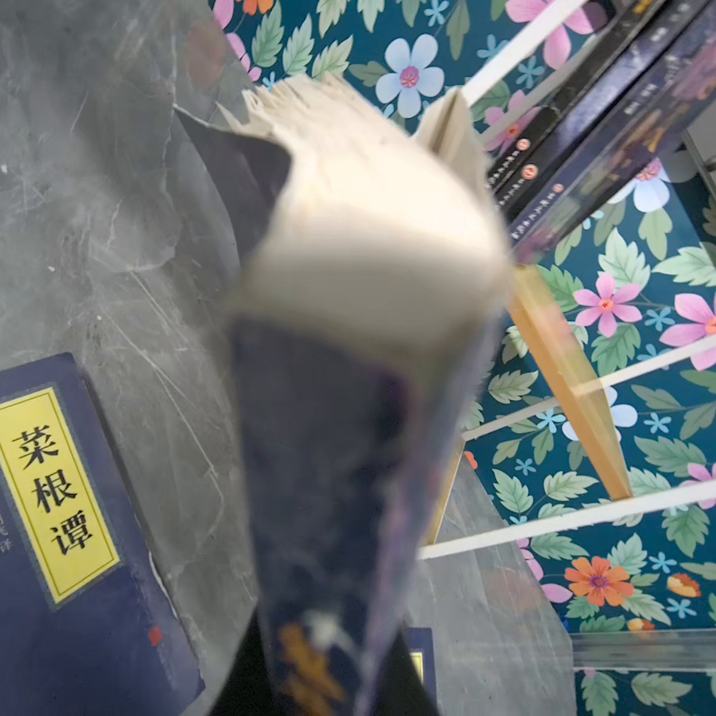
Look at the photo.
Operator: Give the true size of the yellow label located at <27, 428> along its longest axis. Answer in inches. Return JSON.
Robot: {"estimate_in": 3.6}
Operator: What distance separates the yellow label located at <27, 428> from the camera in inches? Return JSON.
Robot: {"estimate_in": 7.8}
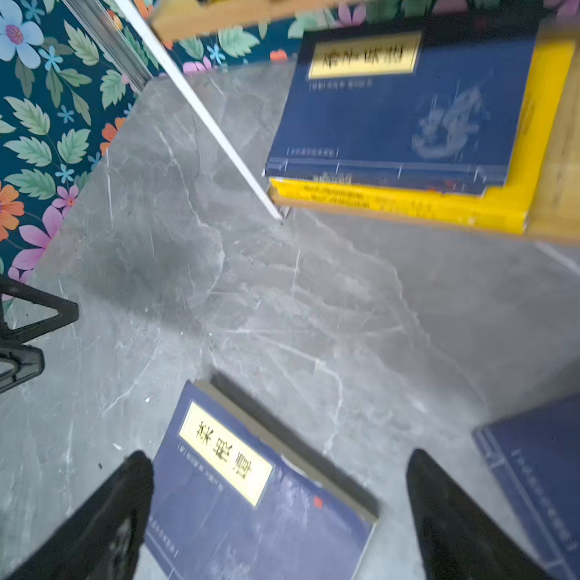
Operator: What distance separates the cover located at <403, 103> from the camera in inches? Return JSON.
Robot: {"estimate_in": 9.9}
